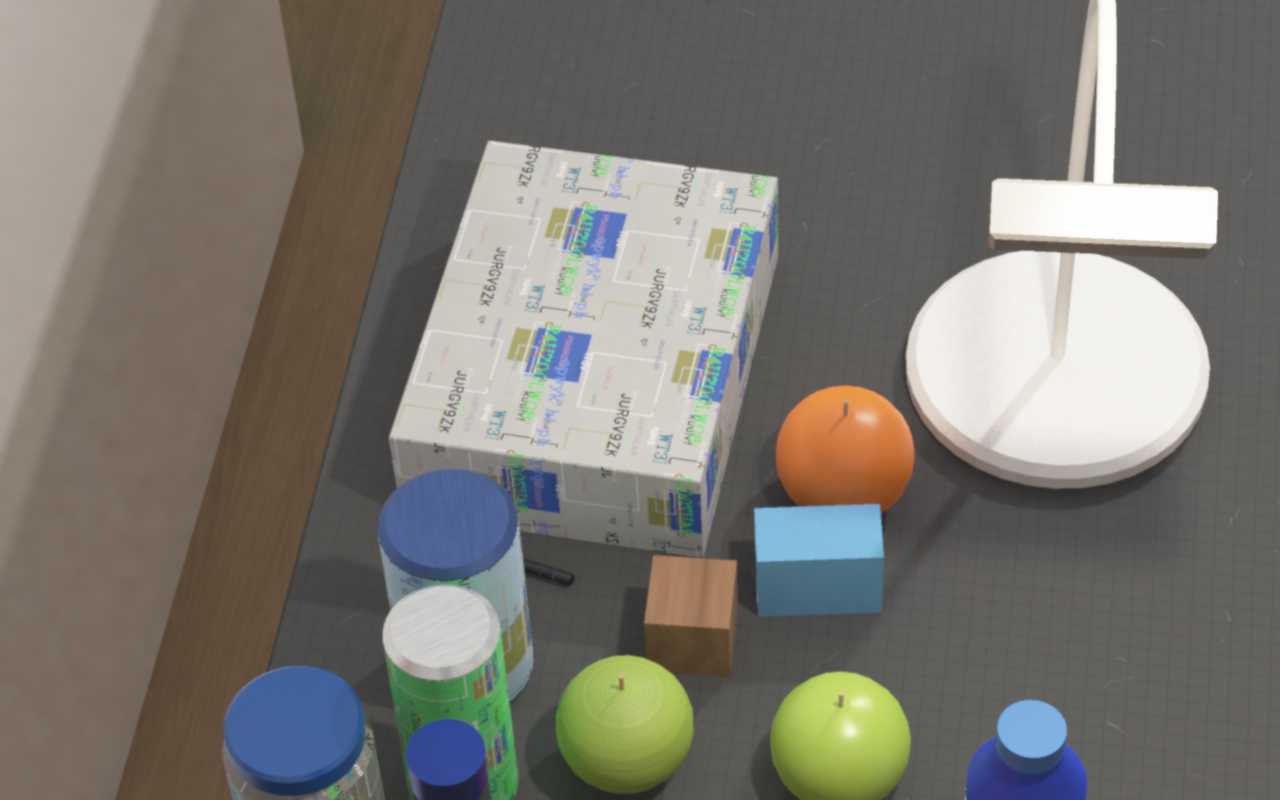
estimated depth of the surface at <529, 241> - 1.7 m
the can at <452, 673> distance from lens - 1.4 m
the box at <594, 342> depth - 1.7 m
